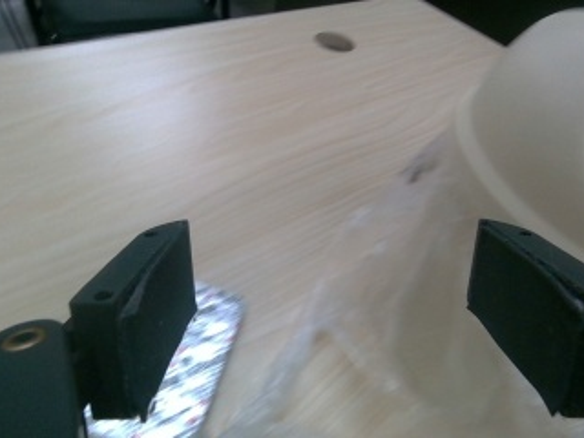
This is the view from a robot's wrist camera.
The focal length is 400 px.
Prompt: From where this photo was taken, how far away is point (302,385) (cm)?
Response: 20.6

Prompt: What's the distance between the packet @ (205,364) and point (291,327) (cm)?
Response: 5.3

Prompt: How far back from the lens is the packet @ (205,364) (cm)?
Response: 20.0

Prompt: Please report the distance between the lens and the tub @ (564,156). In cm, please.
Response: 11.3

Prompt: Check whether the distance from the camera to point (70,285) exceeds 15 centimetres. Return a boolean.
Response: true

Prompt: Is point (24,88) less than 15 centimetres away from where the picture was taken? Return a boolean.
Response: false

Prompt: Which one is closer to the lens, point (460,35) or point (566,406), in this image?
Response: point (566,406)

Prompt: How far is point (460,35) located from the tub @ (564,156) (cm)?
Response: 52.7

